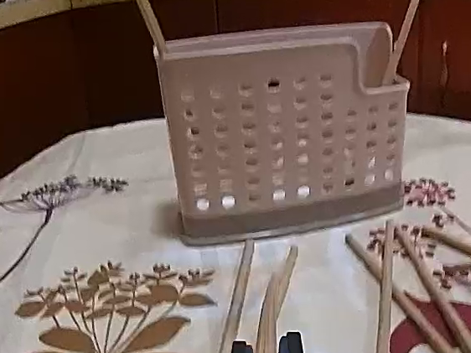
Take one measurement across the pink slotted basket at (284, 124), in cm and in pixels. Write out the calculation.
True size: about 17.8 cm
Opposite edges: (170, 146), (406, 112)
Apparent size = sqrt((406 - 170)^2 + (146 - 112)^2) = 238 px
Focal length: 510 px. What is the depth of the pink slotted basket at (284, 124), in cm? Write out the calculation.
Depth = focal length * true size / apparent size = 510 * 17.8 / 238 = 38.1 cm
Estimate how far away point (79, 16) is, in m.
0.983
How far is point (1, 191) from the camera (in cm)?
58.3
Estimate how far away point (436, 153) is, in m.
0.516
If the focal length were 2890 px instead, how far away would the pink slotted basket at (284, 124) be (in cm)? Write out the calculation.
Depth = focal length * true size / apparent size = 2890 * 17.8 / 238 = 216.1 cm
